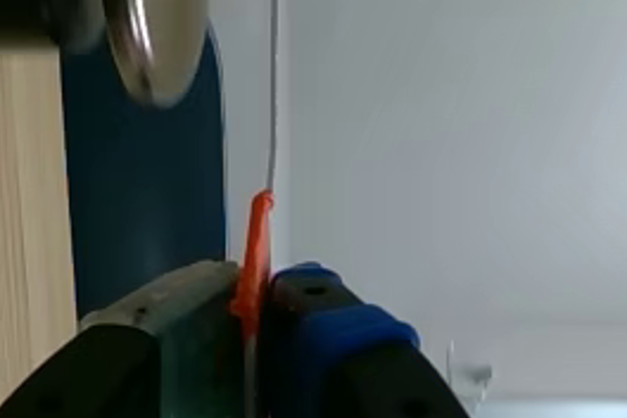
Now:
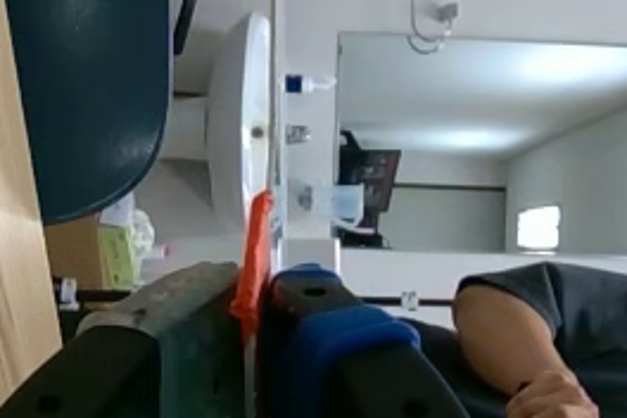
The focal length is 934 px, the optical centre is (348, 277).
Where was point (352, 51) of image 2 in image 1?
hidden
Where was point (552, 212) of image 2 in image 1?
out of view
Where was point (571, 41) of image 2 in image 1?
[605, 396]
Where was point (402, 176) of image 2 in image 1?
out of view
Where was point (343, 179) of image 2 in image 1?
out of view
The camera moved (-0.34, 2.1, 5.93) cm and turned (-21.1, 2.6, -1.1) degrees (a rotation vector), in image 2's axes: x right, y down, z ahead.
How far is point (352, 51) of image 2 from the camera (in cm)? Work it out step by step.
In image 1: hidden, so can't triangulate
Estimated depth ≈ 274.3 cm
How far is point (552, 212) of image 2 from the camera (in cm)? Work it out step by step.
In image 1: out of view, so can't triangulate
Estimated depth ≈ 287.3 cm
